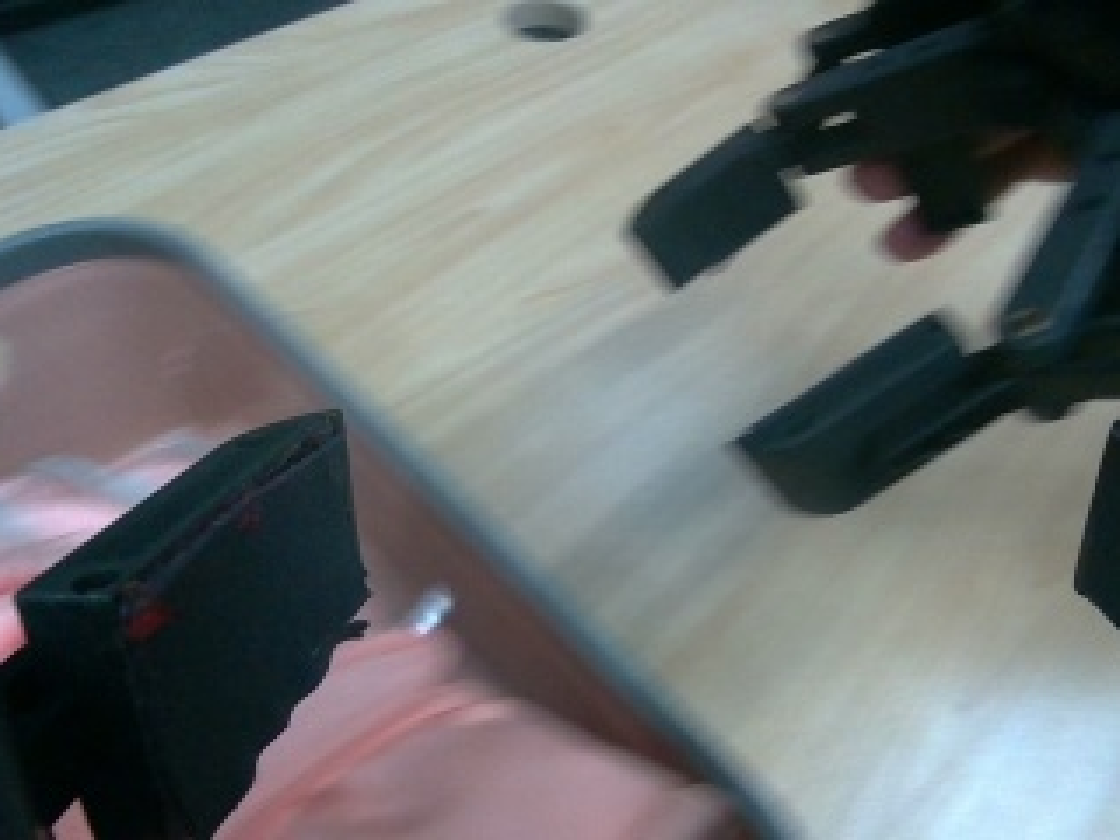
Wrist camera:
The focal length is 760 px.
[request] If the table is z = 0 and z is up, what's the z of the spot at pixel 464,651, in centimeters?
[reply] 1.6 cm
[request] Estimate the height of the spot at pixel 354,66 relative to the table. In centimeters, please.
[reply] 0.0 cm
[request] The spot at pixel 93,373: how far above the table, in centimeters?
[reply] 4.3 cm
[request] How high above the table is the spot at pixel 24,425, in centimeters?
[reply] 3.8 cm
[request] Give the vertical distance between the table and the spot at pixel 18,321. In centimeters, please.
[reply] 7.0 cm
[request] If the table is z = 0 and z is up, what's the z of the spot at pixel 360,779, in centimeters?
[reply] 1.7 cm
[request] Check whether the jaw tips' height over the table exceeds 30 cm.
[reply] no
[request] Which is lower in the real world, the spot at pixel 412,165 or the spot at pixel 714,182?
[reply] the spot at pixel 412,165
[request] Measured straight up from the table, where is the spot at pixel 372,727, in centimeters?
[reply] 1.8 cm
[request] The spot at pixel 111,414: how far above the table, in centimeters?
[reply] 2.6 cm
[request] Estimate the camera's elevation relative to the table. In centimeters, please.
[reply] 24.5 cm
